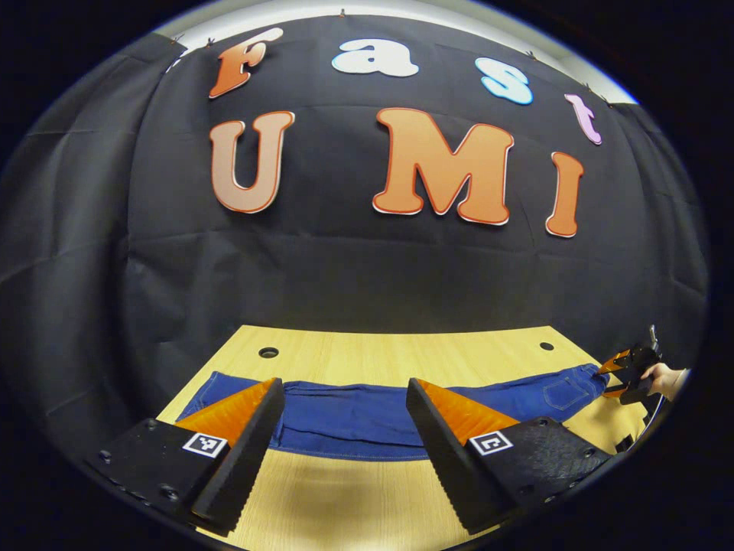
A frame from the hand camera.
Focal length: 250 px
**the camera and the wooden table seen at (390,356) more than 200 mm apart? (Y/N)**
Y.

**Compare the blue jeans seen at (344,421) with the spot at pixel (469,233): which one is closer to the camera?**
I'd say the blue jeans seen at (344,421).

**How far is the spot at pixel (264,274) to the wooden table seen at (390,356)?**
Close to 245 mm.

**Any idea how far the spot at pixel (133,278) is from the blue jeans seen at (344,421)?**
Straight line: 440 mm.

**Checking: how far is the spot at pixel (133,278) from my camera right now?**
Depth: 290 mm.

